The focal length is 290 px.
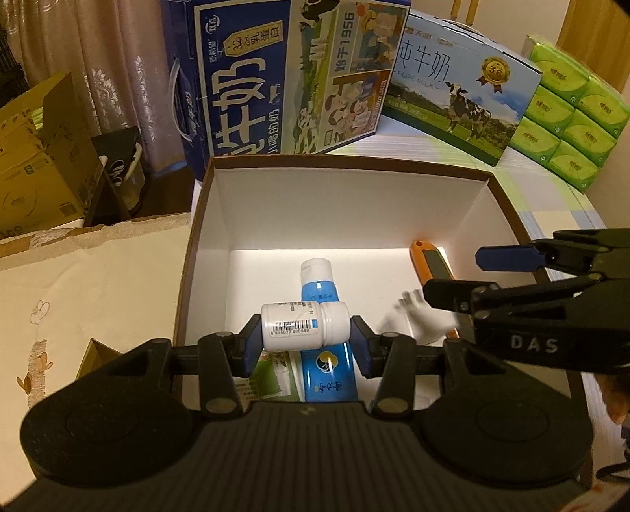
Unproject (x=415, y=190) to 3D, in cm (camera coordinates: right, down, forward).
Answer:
(9.3, -5.1, 23.8)

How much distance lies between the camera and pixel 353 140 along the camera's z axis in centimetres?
41.4

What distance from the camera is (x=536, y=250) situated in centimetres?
15.0

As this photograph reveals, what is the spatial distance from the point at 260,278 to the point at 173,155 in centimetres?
138.2

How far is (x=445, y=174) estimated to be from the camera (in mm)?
225

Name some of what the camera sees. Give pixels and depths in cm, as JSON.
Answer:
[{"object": "white pill bottle", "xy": [305, 326], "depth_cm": 14.3}, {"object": "green packet", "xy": [276, 374], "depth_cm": 19.7}, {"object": "blue tube", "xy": [319, 287], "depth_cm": 24.8}, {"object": "brown-rimmed white box", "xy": [347, 159], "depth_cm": 21.3}, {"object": "orange utility knife", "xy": [431, 264], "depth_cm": 27.9}]

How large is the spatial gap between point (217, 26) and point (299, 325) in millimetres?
222

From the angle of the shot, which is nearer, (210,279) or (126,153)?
(210,279)

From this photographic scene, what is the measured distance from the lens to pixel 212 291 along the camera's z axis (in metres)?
0.202

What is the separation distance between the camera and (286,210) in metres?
0.249

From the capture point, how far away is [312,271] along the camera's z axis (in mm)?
257

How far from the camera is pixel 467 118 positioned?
396mm

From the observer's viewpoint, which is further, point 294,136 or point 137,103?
point 137,103

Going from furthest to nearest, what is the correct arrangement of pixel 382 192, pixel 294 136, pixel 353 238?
pixel 294 136, pixel 353 238, pixel 382 192

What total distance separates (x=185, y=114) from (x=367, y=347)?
261 mm

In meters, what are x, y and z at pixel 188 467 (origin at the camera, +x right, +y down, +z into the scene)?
(-0.022, 0.040, 0.040)

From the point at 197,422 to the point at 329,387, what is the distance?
164mm

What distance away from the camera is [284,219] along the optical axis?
10.15 inches
